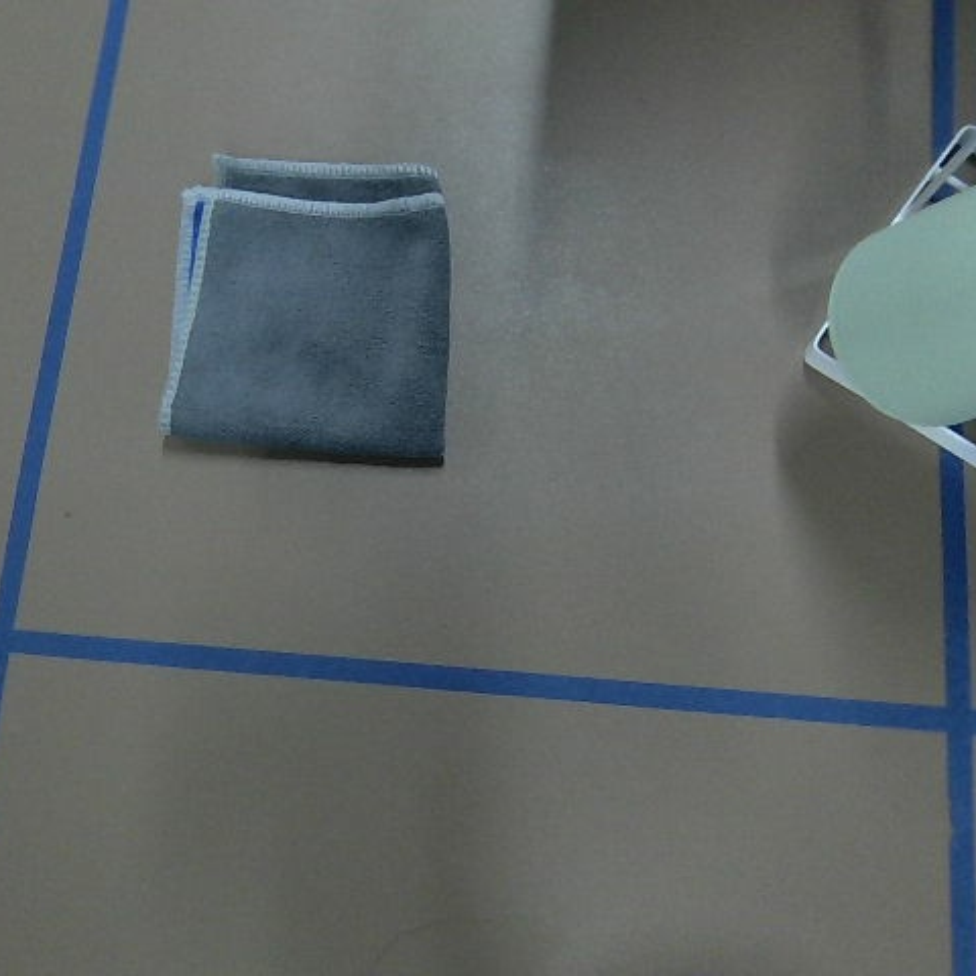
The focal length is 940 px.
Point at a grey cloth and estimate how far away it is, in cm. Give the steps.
Pixel: (312, 299)
Endpoints: (300, 452), (317, 165)
Size in pixels = sqrt((317 - 300)^2 + (452 - 165)^2) = 288 px
Physical size: about 13.5 cm
Depth = focal length * physical size / size in pixels = 940 * 13.5 / 288 = 44.1 cm
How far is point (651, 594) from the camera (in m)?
0.394
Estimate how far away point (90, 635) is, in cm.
40.4
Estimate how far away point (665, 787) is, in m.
0.378
